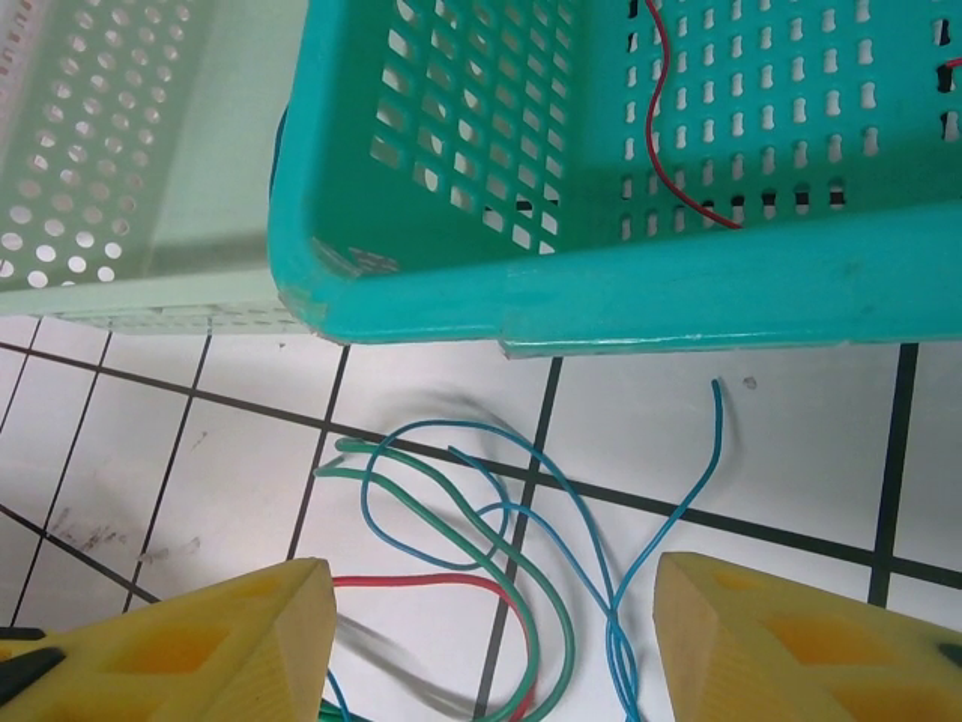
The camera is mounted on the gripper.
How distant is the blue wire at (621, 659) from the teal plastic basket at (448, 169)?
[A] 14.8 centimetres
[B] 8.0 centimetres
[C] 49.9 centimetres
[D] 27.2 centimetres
[A]
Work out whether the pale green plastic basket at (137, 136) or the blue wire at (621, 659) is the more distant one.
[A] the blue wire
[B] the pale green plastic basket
[B]
